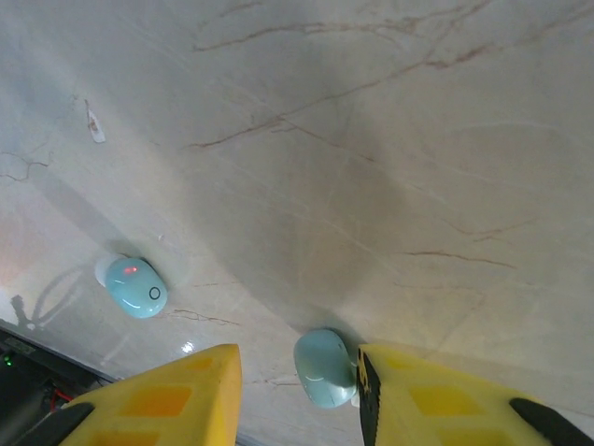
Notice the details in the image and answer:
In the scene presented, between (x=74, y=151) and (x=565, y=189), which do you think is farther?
(x=74, y=151)

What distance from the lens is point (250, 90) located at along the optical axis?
6.7 cm

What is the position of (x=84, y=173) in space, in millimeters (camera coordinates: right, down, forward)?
(-65, -15, 110)

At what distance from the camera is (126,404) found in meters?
0.064

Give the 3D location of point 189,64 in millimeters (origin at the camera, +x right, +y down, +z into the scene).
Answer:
(-21, -30, 70)

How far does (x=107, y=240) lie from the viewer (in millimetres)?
129

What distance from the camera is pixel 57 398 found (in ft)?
1.017

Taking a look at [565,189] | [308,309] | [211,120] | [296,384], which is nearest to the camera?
[565,189]

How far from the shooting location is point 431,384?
0.230 feet

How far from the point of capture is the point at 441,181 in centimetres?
6.1

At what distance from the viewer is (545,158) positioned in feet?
0.170

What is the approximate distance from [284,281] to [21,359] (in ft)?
1.074

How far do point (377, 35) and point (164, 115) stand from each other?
50 millimetres

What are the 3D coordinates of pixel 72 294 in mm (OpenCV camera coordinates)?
(-113, 36, 182)

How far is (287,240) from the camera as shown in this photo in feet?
0.282

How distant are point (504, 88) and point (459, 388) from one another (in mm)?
53

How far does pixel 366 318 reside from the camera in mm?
89

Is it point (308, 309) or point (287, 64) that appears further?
point (308, 309)

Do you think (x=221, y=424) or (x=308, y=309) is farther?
(x=308, y=309)

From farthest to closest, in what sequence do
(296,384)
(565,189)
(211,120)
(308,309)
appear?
(296,384) > (308,309) > (211,120) > (565,189)

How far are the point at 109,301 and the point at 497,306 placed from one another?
0.509ft

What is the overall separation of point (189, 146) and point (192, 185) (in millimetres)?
11

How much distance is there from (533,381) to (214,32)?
9.3 centimetres
